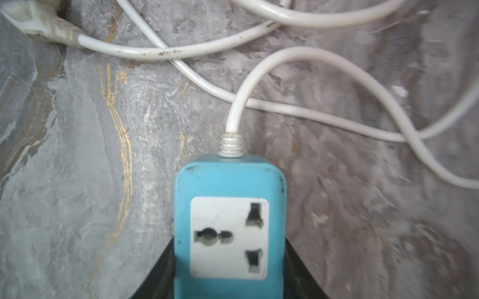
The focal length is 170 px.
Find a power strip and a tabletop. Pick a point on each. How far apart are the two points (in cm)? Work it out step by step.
Power strip: at (228, 178), depth ~ 6.7 cm
Tabletop: at (77, 168), depth ~ 12.9 cm
Offset across the image ~ 11.7 cm
Depth offset = 12.9 - 6.7 = 6.2 cm
Distance = sqrt(offset across the image**2 + depth offset**2) = sqrt(11.7**2 + 6.2**2) = 13.2 cm
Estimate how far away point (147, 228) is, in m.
0.132
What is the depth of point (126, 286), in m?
0.134
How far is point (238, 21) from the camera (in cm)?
12.6
